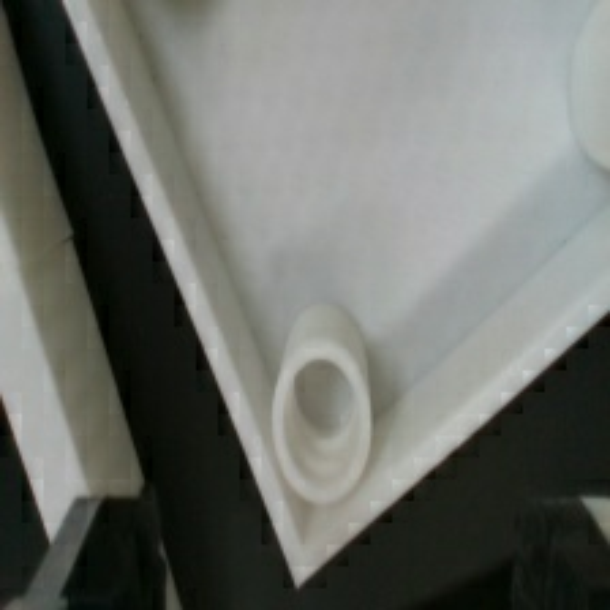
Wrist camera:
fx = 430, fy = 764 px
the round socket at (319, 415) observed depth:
16.8 centimeters.
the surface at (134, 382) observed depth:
17.4 centimeters.
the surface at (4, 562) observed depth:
19.3 centimeters.
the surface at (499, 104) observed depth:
14.6 centimeters.
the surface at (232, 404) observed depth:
14.2 centimeters.
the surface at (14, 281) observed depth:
14.4 centimeters.
